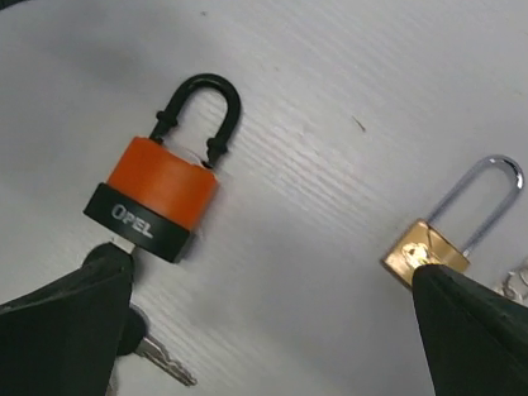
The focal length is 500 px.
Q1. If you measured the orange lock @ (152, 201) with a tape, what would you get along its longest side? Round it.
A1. 8cm

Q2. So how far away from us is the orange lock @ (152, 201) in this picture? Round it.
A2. 21cm

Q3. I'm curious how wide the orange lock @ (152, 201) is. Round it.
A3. 4cm

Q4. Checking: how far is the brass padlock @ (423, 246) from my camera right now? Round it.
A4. 22cm

